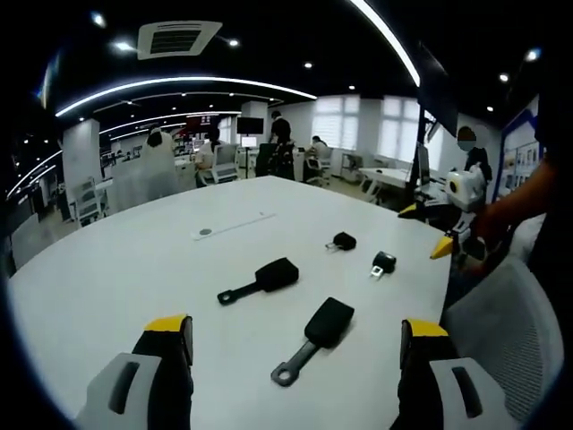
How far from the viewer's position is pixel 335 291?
34.6 centimetres

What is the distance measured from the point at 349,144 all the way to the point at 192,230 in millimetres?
4521

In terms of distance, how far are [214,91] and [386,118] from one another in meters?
4.284

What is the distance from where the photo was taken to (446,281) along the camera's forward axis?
0.353 meters

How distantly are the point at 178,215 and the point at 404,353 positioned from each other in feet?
2.577

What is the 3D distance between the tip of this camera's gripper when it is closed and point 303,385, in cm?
15.4

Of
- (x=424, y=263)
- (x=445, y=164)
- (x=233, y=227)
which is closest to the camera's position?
(x=424, y=263)

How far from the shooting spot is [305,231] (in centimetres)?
56.4

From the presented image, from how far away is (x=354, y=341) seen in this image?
0.245 m

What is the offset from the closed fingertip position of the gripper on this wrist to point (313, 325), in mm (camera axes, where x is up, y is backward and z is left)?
(-78, -134, -22)

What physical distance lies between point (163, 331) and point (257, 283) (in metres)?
0.281

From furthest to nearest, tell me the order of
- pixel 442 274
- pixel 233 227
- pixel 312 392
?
pixel 233 227
pixel 442 274
pixel 312 392

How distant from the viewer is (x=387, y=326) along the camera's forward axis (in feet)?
0.869

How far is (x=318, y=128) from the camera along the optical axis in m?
4.602

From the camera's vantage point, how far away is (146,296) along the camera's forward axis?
280mm

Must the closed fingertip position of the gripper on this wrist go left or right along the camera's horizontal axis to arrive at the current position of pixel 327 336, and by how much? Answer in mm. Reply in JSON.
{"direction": "right", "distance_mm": 40}

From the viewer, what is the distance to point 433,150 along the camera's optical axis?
2731 millimetres

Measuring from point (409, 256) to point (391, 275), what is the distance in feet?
0.398

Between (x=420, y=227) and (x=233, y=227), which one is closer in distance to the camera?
(x=233, y=227)

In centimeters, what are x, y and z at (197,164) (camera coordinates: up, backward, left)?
(100.2, -245.3, 148.4)

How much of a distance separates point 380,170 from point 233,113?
17.691ft

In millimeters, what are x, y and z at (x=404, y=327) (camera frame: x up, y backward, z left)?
(-55, -86, -62)

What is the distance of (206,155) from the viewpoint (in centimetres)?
236.6

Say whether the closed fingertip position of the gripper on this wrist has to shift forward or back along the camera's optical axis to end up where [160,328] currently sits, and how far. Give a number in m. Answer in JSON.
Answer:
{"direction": "back", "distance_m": 0.045}

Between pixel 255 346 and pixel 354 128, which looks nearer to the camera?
pixel 255 346

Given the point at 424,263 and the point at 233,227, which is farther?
the point at 233,227

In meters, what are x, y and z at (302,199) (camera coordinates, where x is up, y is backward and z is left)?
(0.142, -0.843, -0.028)
